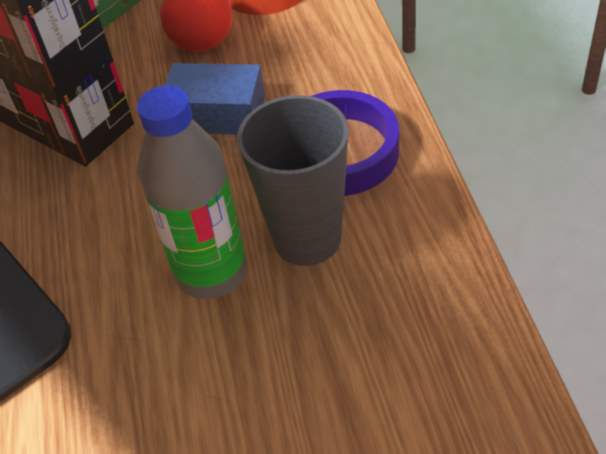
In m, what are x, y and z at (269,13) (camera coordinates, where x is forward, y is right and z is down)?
(0.808, -0.032, -0.200)

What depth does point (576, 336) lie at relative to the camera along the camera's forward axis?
4.453 feet

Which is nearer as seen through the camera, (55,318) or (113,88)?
(55,318)

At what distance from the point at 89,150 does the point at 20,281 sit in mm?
130

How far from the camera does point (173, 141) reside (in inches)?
19.89

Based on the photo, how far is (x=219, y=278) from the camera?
23.25 inches

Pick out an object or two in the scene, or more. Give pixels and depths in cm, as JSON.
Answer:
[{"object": "block", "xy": [220, 93], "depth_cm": 69.2}, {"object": "bottle", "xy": [189, 196], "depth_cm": 52.4}]

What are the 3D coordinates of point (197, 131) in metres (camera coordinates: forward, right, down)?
(0.517, -0.063, -0.057)

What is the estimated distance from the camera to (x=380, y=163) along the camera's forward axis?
0.644m

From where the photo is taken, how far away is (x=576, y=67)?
175.4 centimetres

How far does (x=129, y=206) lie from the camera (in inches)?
26.34

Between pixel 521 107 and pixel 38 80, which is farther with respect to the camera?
pixel 521 107

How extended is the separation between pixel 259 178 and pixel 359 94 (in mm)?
180

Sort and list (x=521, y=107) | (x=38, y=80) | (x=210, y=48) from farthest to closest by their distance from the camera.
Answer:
1. (x=521, y=107)
2. (x=210, y=48)
3. (x=38, y=80)

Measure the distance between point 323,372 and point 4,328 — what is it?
0.222 metres

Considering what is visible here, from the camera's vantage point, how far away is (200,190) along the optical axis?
1.720ft

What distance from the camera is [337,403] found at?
1.787 feet

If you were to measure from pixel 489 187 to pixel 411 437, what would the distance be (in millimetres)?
1099
